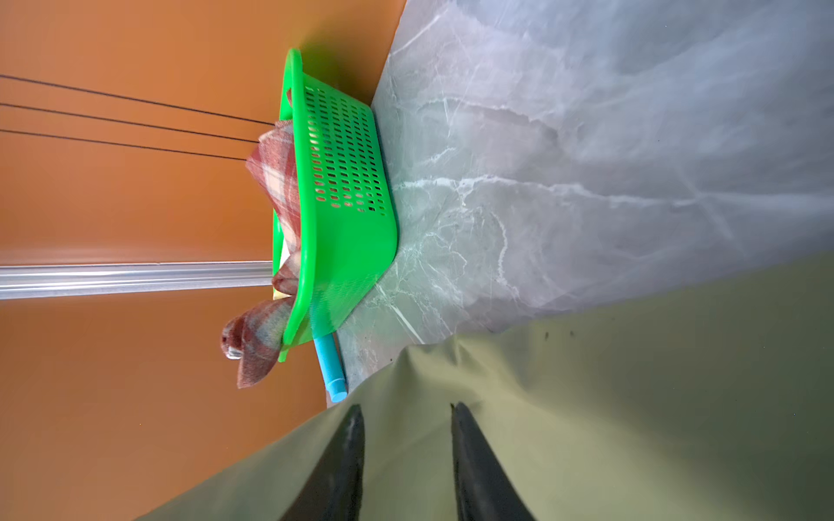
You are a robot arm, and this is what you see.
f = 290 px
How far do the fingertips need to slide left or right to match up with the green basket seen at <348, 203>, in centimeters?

left 4.8cm

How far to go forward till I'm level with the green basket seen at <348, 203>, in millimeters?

about 186mm

